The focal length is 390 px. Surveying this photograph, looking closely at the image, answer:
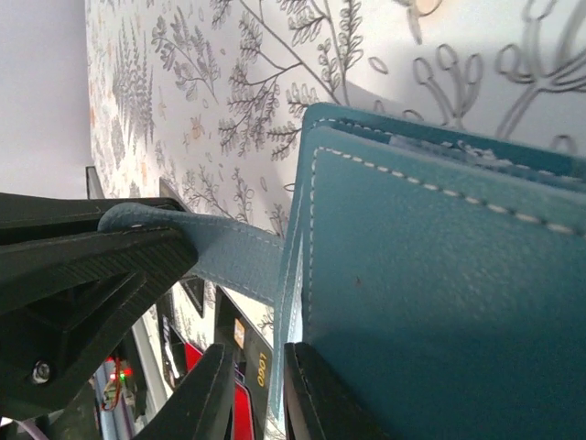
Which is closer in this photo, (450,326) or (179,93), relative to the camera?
(450,326)

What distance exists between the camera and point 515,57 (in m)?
0.065

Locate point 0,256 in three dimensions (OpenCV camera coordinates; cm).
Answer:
(-7.6, 0.9, 9.4)

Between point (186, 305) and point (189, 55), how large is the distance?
0.453 feet

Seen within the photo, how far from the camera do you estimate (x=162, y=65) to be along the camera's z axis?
8.68 inches

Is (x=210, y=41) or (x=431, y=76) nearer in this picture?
(x=431, y=76)

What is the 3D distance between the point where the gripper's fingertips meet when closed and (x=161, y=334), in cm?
22.6

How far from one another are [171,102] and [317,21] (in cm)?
13.4

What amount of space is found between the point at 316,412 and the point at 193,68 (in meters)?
0.164

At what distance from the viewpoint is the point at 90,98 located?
51.4cm

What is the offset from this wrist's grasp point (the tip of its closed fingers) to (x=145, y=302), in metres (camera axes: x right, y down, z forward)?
(-0.039, -0.009, 0.023)

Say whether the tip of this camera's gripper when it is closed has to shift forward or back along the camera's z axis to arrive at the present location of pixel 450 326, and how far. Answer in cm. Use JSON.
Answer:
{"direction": "back", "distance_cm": 3.2}

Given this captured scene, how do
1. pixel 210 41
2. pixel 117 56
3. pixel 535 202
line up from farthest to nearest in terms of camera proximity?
pixel 117 56 > pixel 210 41 > pixel 535 202

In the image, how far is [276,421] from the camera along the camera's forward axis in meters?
0.136

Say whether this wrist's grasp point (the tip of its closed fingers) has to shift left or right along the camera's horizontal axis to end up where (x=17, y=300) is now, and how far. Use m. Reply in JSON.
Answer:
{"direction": "left", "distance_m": 0.064}

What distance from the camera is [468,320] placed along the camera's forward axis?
0.198 feet

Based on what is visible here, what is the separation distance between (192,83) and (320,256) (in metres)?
0.134

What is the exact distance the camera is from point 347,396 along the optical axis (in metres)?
0.066

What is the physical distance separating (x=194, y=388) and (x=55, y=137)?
626 mm

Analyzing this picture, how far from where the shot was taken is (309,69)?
0.355 ft

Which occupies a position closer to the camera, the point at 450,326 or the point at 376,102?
the point at 450,326

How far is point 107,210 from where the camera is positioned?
108mm

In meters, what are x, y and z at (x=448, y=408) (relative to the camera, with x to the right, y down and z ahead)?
(0.024, 0.029, 0.063)

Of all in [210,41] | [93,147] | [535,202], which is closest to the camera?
[535,202]

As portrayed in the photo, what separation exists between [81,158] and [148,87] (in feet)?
1.424

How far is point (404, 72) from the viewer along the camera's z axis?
0.270 feet

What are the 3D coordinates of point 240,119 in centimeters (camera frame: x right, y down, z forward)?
(-2.0, -3.7, 14.5)
